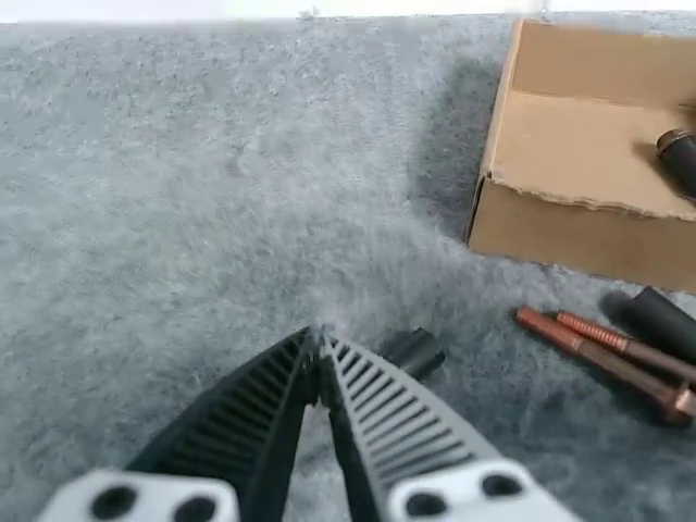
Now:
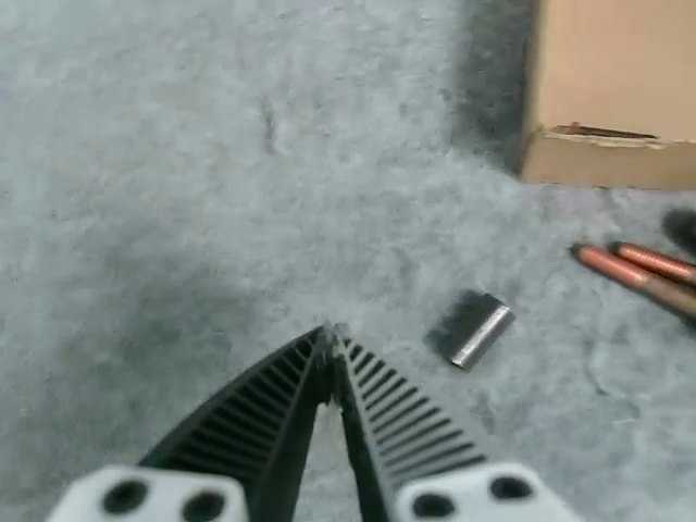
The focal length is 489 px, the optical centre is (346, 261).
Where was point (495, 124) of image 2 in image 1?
[449, 198]
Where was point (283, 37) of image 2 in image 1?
[272, 109]
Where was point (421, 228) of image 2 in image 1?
[365, 271]
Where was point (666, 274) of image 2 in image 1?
[600, 342]
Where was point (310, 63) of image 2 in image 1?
[291, 130]
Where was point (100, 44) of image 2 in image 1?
[104, 86]
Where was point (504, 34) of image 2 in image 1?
[464, 139]
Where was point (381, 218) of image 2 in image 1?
[328, 256]
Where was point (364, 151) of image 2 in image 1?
[324, 201]
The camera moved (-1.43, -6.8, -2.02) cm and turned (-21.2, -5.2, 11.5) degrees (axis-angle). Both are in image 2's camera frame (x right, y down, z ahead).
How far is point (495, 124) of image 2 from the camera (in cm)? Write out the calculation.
Match in image 1: (449, 198)
Lens distortion: small
Without the rotation = (449, 198) rotated by (21.2, 5.2, -11.5) degrees = (477, -37)
Shift in y = -37 - 124 = -161 px
Pixels from centre = -37 - 261 = -298 px
Depth = (focal length * move down - pixels from centre * move ahead) / shift = (489 * (-6.8) - (-298) * (-2.02)) / (-161) = (-3325.2 - 601.96) / (-161) = -3927.16 / (-161) = 24.4 cm
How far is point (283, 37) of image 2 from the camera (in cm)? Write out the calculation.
Match in image 1: (272, 109)
Lens distortion: small
Without the rotation = (272, 109) rotated by (21.2, 5.2, -11.5) degrees = (252, -103)
Shift in y = -103 - 37 = -140 px
Pixels from centre = -103 - 261 = -364 px
Depth = (focal length * move down - pixels from centre * move ahead) / shift = (489 * (-6.8) - (-364) * (-2.02)) / (-140) = (-3325.2 - 735.28) / (-140) = -4060.48 / (-140) = 29.0 cm
